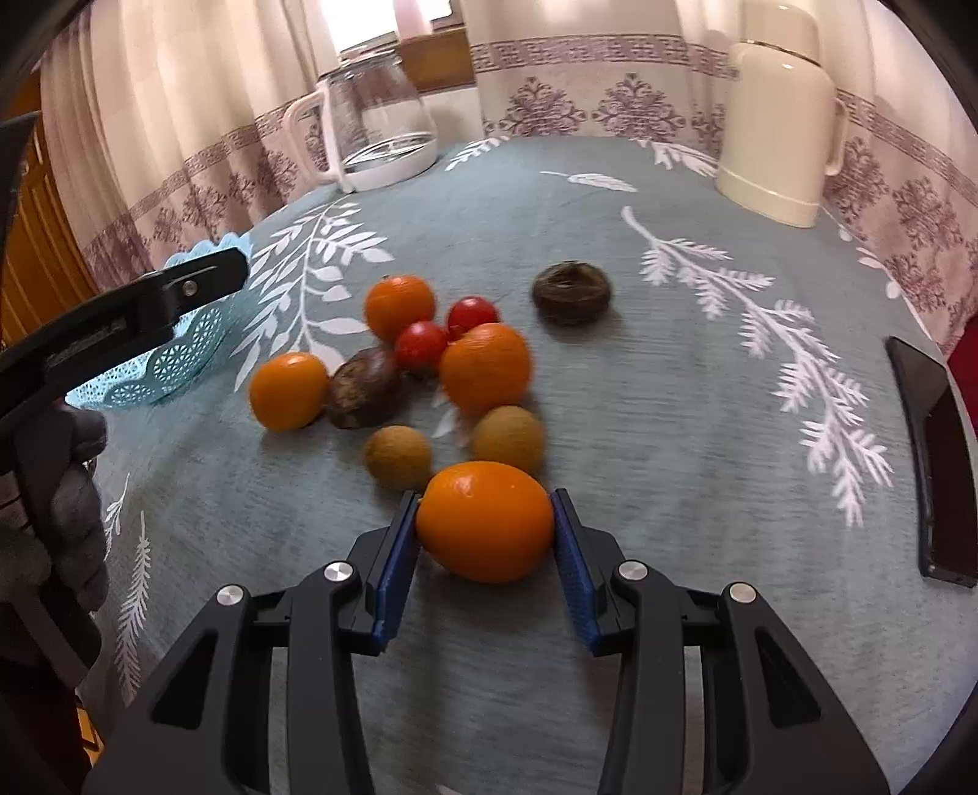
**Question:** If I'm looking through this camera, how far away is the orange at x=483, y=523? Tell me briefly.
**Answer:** About 97 mm from the camera.

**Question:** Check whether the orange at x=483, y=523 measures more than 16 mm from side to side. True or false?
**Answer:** true

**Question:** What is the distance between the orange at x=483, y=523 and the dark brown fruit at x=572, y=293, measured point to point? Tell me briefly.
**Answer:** The distance is about 128 mm.

